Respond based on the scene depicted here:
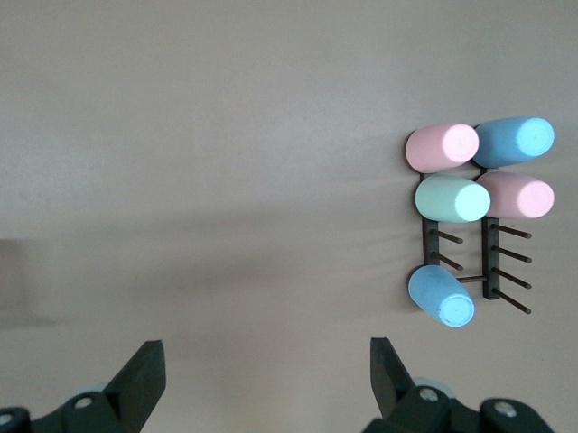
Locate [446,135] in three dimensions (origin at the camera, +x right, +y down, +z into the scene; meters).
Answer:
(0.206, -0.109, 0.461)

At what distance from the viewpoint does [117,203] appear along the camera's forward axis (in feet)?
1.972

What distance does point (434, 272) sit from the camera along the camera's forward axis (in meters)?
0.566

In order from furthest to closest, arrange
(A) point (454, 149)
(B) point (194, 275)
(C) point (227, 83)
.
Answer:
1. (B) point (194, 275)
2. (C) point (227, 83)
3. (A) point (454, 149)

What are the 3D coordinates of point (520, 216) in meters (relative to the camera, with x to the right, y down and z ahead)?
(0.323, -0.001, 0.488)

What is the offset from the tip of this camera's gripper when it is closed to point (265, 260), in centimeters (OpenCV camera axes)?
(-3.5, 1.5, 45.2)

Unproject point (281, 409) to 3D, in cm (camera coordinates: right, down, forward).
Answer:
(-1.9, 36.3, 65.5)

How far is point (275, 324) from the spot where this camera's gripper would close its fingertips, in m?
0.487

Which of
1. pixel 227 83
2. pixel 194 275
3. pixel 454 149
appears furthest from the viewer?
pixel 194 275

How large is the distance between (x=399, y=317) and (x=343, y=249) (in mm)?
164

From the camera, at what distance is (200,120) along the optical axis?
583 mm

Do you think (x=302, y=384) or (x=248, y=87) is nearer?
(x=248, y=87)

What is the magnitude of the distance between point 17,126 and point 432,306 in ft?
2.394

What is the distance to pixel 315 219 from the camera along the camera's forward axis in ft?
1.989

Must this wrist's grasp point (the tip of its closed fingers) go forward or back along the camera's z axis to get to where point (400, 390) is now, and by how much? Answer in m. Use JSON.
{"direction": "back", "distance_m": 0.051}

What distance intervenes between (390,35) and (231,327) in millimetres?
568

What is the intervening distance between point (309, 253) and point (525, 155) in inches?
13.82

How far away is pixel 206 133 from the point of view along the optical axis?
23.07 inches

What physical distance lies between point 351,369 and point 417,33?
594 millimetres

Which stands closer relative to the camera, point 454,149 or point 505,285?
point 454,149

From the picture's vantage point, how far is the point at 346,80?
22.64 inches

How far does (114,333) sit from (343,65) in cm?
61.9

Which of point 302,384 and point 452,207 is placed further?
point 302,384

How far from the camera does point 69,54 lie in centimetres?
56.7

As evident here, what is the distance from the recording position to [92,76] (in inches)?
22.51

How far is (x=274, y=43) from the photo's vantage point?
56.7 cm

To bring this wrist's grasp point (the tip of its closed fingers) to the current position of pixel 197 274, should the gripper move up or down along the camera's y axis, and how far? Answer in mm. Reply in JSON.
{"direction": "down", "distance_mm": 41}
